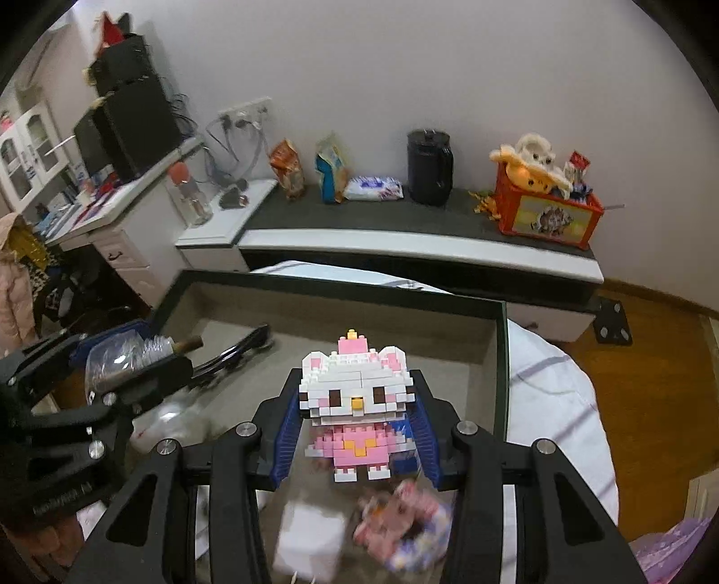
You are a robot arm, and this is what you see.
Q: From the camera's point of view, is the spot at pixel (x=431, y=356) more than 9.6 cm away?
A: yes
Q: Identify the one closer to the camera: the spot at pixel (x=314, y=211) or the spot at pixel (x=520, y=425).
A: spot at pixel (x=520, y=425)
Q: Straight-line distance, the spot at pixel (x=158, y=434) to the spot at pixel (x=169, y=195)? Use centimeters.
A: 99.4
Q: How distant is the spot at pixel (x=376, y=260) from the spot at pixel (x=314, y=211)? Use centimeters.
A: 29.7
